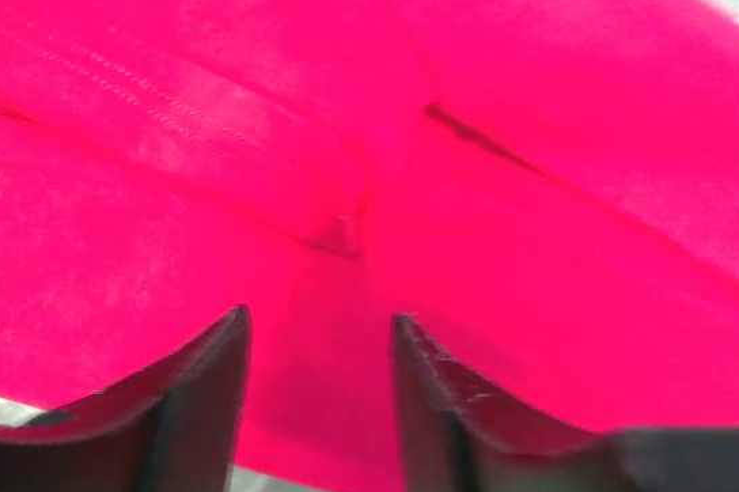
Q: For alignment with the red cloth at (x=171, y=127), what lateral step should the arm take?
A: left by 5.1 cm
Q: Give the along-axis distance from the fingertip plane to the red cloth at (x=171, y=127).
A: 6.4 cm
